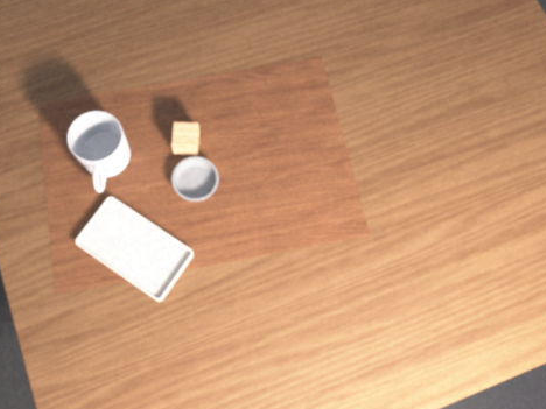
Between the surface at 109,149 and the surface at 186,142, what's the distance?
15.1 cm
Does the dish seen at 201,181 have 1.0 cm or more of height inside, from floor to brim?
yes
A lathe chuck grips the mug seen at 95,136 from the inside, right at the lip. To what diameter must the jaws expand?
9.1 cm
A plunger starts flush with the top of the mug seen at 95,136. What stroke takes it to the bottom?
7.9 cm
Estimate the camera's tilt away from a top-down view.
17°
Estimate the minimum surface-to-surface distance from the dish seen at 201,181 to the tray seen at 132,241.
6.9 cm
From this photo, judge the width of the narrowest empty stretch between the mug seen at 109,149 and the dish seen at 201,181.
9.0 cm
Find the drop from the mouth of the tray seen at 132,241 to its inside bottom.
1.0 cm
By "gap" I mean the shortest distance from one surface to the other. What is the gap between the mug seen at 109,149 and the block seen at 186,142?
8.1 cm
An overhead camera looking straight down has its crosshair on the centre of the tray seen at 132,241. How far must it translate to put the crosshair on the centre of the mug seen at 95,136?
19.0 cm
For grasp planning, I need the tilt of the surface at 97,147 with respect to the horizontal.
0°
